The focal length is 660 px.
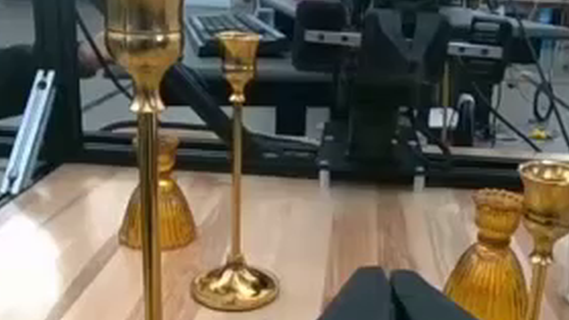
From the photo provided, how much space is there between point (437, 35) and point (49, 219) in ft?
1.272

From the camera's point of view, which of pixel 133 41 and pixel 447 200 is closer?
pixel 133 41

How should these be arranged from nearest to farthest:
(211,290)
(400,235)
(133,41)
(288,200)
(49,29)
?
(133,41) < (211,290) < (400,235) < (288,200) < (49,29)

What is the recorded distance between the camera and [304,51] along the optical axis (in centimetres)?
58.1

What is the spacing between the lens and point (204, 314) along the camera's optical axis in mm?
472

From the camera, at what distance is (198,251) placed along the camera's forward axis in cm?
57.3

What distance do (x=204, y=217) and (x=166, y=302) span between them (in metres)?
0.166

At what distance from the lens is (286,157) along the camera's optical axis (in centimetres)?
76.3

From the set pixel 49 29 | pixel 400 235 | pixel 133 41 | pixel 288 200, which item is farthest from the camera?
pixel 49 29

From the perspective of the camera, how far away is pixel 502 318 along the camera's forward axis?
17.85 inches

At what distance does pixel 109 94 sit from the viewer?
34.56 inches

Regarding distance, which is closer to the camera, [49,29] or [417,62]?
[417,62]

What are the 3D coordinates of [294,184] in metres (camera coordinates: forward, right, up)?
(0.745, 0.013, -0.028)

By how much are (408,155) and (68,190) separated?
37.7cm

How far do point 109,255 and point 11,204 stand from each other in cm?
16.6

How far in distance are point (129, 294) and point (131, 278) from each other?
0.087 feet

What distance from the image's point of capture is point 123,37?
0.196 metres

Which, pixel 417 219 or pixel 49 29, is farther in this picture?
pixel 49 29

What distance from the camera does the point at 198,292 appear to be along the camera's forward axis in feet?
1.616

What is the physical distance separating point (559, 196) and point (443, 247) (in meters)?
0.320

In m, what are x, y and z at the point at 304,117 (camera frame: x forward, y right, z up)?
(1.104, 0.036, 0.071)

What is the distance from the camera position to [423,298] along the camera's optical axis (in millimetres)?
88

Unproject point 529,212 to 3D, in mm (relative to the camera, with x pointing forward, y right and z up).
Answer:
(290, 110, -24)
